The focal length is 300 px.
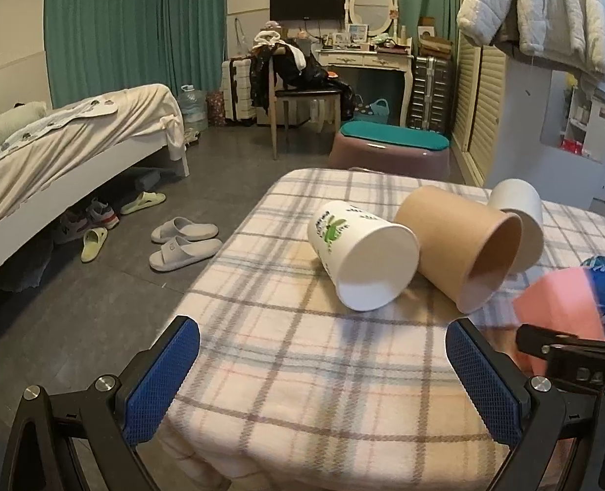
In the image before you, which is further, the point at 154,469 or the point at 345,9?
the point at 345,9

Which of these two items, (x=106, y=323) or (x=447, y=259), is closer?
(x=447, y=259)

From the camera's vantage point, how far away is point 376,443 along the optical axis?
0.144 metres

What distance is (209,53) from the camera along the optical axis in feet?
8.878

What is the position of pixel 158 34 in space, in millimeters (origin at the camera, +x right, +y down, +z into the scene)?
(-1773, -2475, 2633)

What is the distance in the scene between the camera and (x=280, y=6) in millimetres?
2143

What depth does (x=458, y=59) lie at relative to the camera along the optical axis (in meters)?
1.837

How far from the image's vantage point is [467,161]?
164.6cm

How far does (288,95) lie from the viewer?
1.667 metres

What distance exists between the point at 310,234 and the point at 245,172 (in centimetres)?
158.7

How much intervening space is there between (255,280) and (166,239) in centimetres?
104.7

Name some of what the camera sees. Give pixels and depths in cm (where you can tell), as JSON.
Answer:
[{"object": "bed", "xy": [39, 154]}, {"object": "stool", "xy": [392, 149], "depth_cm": 70.6}, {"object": "pink cup", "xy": [561, 303], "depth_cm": 13.0}]

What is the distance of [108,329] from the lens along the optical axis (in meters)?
0.824

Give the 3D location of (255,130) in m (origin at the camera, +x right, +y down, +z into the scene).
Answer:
(-0.422, -1.007, 2.507)

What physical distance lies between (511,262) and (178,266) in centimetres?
104.9

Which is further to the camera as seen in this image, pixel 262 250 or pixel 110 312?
pixel 110 312

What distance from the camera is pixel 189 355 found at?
99mm

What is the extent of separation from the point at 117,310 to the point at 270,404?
0.962 meters
